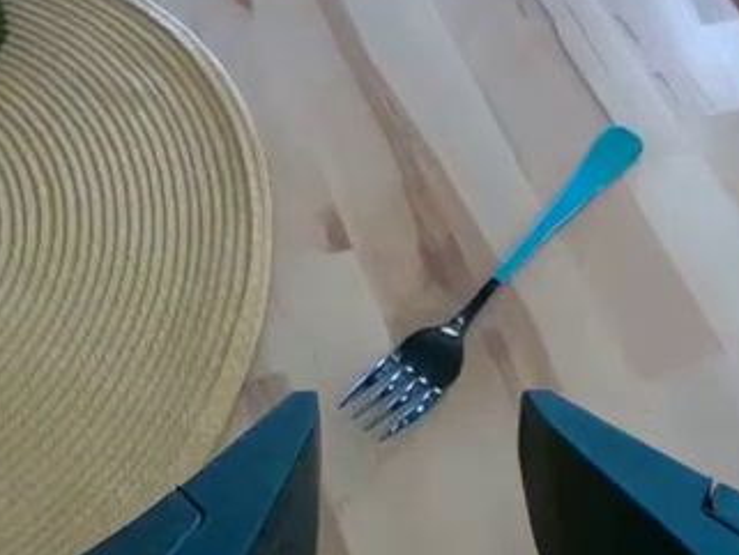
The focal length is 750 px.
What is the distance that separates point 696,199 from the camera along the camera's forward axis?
34.9cm

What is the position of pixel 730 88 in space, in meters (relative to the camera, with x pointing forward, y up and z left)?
(0.382, 0.095, -0.183)

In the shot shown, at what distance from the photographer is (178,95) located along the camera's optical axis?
1.135 ft

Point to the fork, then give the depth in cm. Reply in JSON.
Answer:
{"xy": [431, 355], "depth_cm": 29.7}

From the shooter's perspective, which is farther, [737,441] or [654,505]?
[737,441]

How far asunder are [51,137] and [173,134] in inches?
2.09

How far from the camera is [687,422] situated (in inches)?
11.76

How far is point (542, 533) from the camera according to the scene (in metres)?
0.095

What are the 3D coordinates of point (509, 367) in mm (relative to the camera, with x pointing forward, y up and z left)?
(303, -36, -57)

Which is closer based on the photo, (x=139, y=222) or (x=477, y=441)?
(x=477, y=441)

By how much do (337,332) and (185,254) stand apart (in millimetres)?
71

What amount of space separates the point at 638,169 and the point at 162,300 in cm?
22.4

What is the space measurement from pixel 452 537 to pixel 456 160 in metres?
0.167

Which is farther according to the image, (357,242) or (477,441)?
(357,242)

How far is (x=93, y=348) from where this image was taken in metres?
0.289

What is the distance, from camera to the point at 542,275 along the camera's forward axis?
0.323 metres

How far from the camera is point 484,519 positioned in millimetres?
275

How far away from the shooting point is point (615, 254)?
33.1 cm
